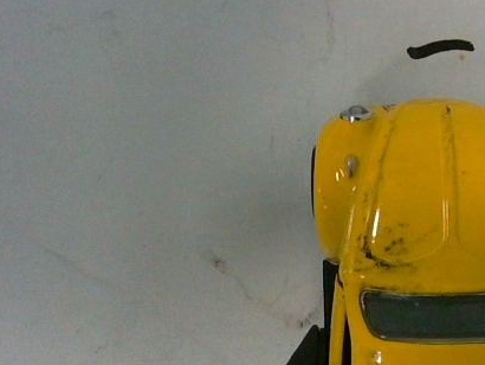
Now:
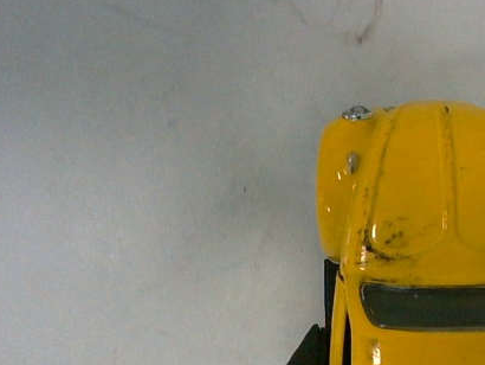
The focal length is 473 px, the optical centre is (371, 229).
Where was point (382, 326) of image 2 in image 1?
moved
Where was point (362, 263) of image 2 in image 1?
moved
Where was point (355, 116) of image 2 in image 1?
moved
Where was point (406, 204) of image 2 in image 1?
moved
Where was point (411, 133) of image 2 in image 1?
moved
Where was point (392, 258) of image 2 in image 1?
moved
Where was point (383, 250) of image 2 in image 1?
moved
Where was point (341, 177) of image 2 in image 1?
moved
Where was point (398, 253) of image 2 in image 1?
moved
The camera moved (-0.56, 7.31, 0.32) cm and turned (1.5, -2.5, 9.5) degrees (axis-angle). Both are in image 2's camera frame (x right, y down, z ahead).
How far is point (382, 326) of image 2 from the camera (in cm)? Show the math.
Match in image 1: it moved, so can't triangulate
Depth by eye ≈ 7.2 cm
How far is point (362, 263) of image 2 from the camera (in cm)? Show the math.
Match in image 1: it moved, so can't triangulate
Depth by eye ≈ 7.8 cm
